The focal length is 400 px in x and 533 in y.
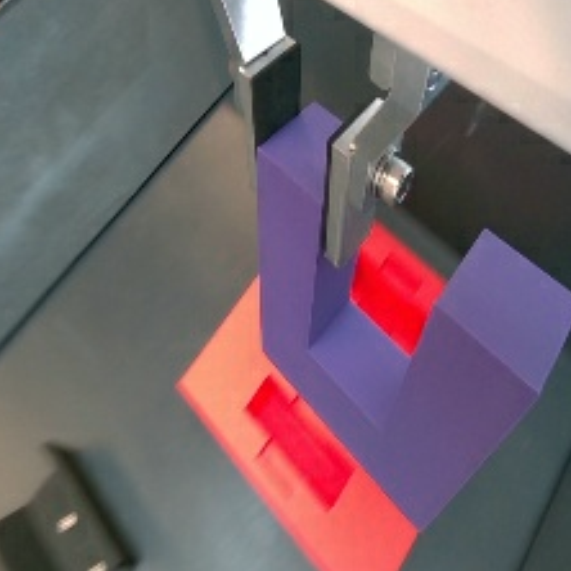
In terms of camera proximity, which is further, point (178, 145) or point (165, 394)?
point (178, 145)

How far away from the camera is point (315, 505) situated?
347 millimetres

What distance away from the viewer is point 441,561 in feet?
1.217

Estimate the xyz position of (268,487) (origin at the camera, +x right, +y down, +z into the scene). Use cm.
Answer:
(-1.5, 13.5, 35.5)

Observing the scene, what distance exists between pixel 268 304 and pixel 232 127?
42.4 cm

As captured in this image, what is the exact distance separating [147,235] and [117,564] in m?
0.288

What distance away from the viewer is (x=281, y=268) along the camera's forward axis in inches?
6.33

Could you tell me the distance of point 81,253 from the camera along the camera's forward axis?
20.20 inches

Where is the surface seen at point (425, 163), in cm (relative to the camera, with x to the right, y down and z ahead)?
(15.6, -10.2, 44.5)

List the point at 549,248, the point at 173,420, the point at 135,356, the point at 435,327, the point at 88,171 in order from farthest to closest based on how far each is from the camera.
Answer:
the point at 88,171, the point at 135,356, the point at 173,420, the point at 549,248, the point at 435,327

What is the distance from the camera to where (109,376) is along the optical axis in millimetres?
460

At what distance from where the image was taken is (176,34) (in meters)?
0.546

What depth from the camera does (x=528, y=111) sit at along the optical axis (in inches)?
2.52

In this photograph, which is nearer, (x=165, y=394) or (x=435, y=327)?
(x=435, y=327)

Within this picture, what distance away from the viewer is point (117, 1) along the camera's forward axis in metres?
0.510

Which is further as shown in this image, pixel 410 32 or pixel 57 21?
pixel 57 21

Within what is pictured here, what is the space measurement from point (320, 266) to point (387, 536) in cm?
25.9

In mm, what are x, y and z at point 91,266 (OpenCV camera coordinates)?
(-248, -18, 510)

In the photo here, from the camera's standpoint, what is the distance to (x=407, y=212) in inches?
19.21

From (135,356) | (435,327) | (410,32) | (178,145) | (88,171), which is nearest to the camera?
(410,32)

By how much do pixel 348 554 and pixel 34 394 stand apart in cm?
37.3

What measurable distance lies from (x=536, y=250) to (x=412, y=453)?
1.086 ft

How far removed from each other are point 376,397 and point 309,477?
25.6 cm
